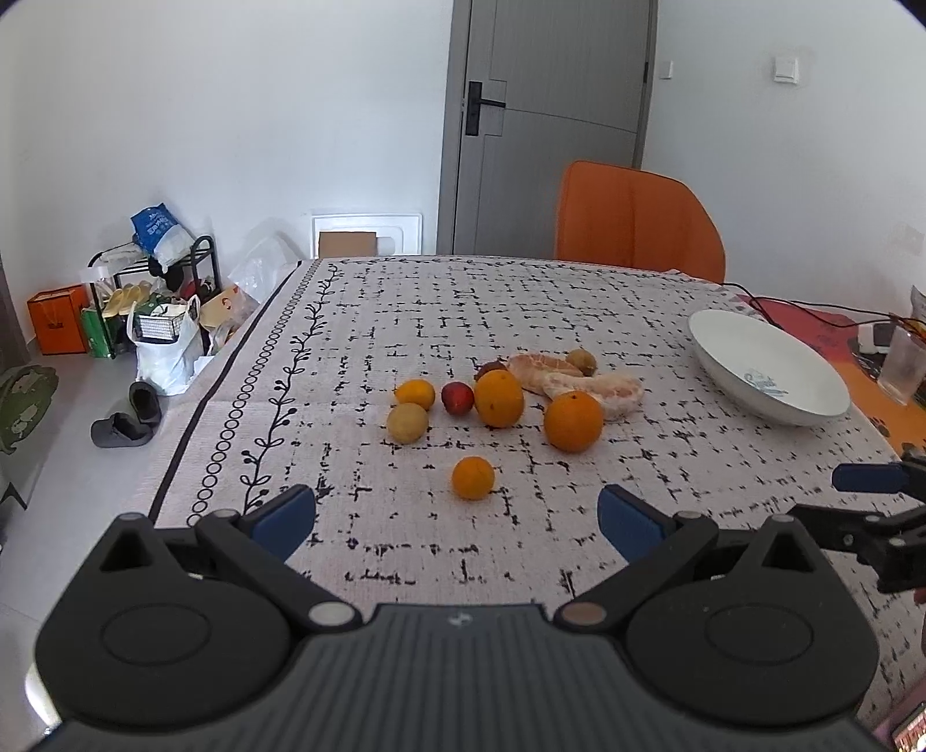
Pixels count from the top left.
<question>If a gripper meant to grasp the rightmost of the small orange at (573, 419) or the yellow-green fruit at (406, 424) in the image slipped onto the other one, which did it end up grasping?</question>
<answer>the yellow-green fruit</answer>
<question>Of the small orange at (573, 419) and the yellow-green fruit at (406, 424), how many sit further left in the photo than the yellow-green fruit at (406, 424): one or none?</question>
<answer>none</answer>
